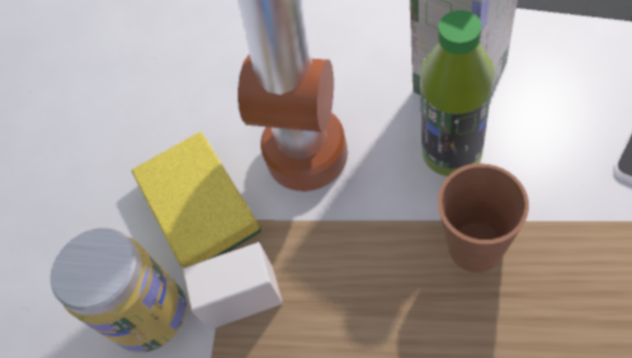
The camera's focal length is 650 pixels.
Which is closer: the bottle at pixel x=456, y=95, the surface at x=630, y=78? The bottle at pixel x=456, y=95
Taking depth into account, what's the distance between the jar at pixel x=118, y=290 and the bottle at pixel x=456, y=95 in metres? About 0.278 meters
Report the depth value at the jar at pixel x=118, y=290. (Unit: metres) About 0.460 meters
